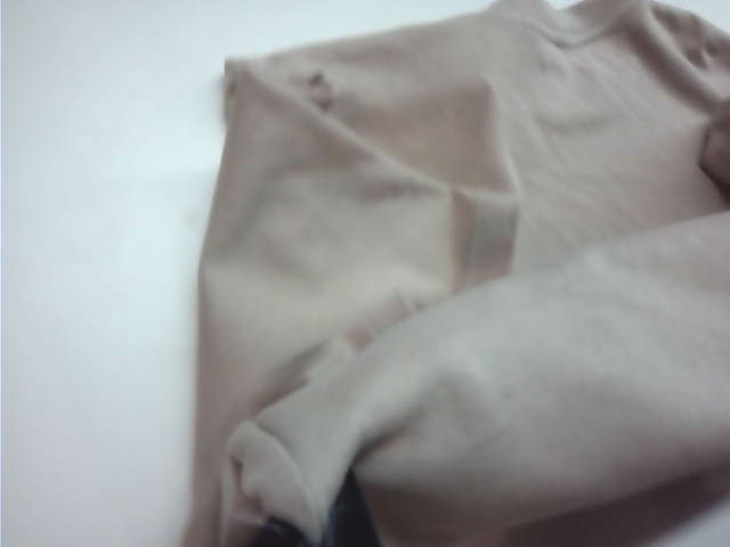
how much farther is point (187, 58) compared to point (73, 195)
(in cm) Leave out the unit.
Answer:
3.7
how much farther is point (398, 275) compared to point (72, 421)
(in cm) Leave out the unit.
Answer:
5.4
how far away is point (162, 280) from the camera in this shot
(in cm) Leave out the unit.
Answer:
22.9
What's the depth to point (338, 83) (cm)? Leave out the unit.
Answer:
28.2
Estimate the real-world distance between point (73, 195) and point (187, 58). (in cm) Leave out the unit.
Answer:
9.2
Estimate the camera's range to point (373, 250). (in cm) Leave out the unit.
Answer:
25.9
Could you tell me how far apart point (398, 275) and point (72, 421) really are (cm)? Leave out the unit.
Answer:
15.2
